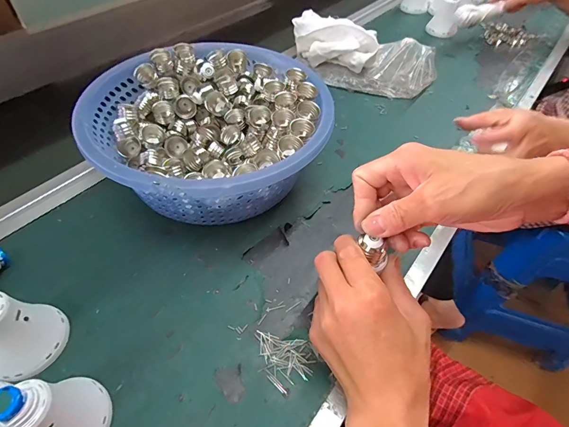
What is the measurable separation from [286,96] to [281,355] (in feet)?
0.936

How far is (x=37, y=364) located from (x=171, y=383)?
113mm

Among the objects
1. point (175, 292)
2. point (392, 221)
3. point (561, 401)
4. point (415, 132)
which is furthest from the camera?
point (561, 401)

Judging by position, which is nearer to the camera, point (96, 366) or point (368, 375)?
point (368, 375)

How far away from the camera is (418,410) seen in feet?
0.751

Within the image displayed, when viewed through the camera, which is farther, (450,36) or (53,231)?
(450,36)

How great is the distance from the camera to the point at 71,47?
1.875 feet

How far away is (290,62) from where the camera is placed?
44.9cm

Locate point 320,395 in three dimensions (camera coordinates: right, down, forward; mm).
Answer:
(30, 154, 286)

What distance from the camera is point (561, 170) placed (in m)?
0.222

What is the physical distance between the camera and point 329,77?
604 mm

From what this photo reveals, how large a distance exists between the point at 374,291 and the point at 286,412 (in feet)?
0.428

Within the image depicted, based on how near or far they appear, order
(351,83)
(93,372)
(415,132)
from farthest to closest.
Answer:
(351,83) → (415,132) → (93,372)

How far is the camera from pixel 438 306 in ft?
3.222

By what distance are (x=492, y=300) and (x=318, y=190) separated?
761mm

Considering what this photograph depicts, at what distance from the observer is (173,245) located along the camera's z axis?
381 millimetres

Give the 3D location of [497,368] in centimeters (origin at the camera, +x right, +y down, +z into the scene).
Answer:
(66.8, 48.6, 106.1)

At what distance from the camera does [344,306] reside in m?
0.244

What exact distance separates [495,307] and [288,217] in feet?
2.673

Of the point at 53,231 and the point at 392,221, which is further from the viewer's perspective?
the point at 53,231

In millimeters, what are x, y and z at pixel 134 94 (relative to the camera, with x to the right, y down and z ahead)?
(-194, -153, 438)

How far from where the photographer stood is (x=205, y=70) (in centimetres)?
43.1

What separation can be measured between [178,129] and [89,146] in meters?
0.120
